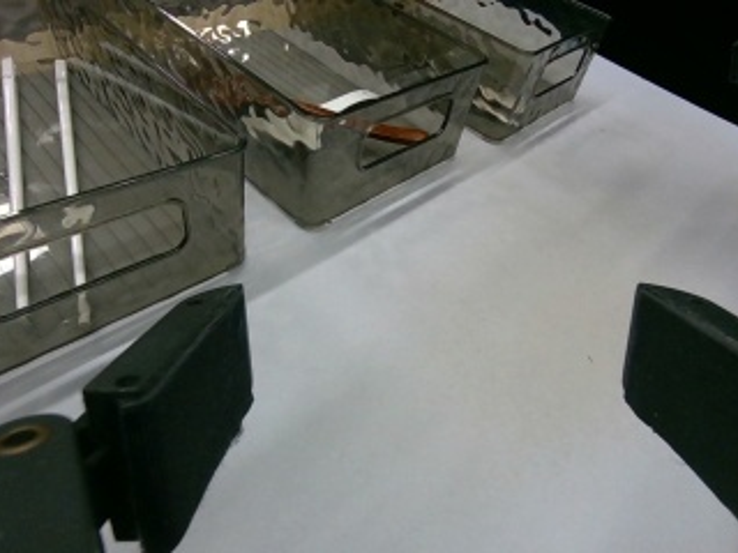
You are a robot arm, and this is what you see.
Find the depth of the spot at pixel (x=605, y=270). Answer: Maybe 31.9 cm.
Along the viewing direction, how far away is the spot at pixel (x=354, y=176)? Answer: 29.9 cm or so.
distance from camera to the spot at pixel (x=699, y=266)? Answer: Around 33.7 cm.
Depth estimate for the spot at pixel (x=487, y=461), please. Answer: I'd estimate 22.2 cm.
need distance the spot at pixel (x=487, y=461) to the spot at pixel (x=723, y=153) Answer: Best guess: 42.4 cm.
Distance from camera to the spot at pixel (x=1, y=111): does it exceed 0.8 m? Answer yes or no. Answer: no
